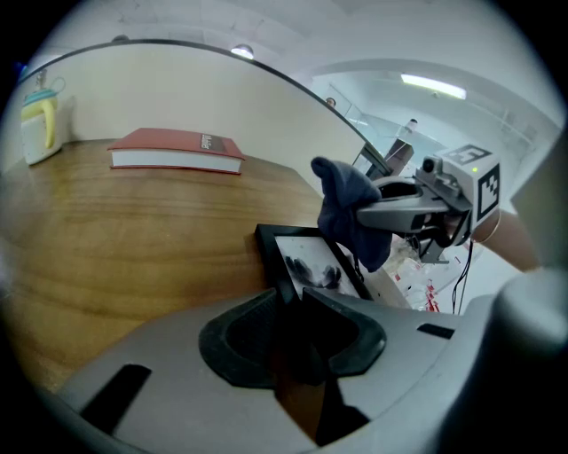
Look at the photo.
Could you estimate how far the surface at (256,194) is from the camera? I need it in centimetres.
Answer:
23.2 cm
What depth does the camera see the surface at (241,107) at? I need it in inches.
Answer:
11.1 in
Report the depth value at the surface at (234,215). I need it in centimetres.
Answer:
16.9 cm
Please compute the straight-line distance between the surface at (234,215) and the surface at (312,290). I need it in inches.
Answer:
5.1 in
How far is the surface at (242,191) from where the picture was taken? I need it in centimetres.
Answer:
22.0 cm
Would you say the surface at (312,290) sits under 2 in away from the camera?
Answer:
no
